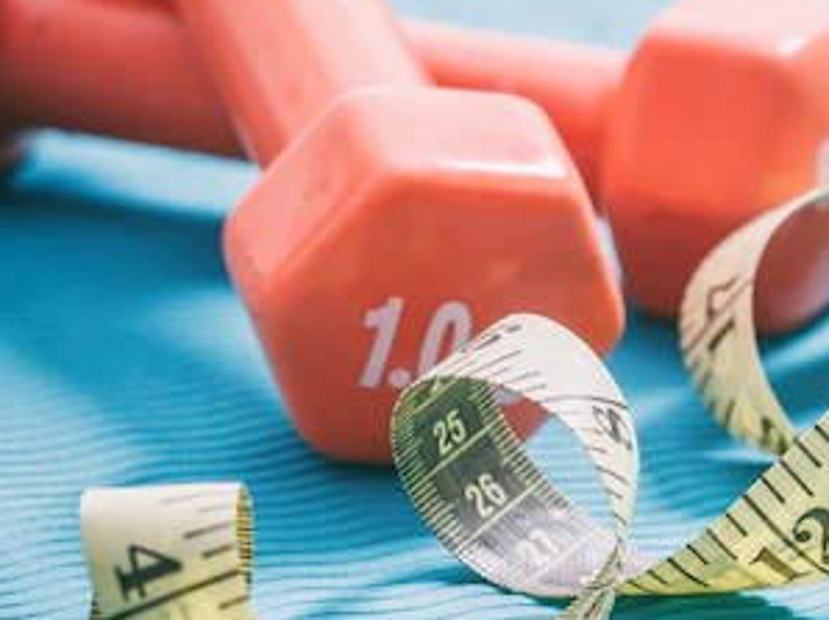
Relative to the camera, the hexagonal dumbbell end at pixel 410,251 sits at a depth of 45.9 centimetres.
The distance separating point 232,357 and the hexagonal dumbbell end at pixel 410,251 is roughly 6.8 centimetres.
Taking depth into account, point 126,237 and point 98,268 are 1.3 centimetres apart.
In this image, the depth of point 407,207 is roughly 45.6 centimetres.
In this image, the depth of point 126,237 is roughly 55.5 centimetres.
The camera is separated from point 98,268 by 54.3 centimetres.
Point 232,357 appears at a camera distance of 51.5 centimetres.
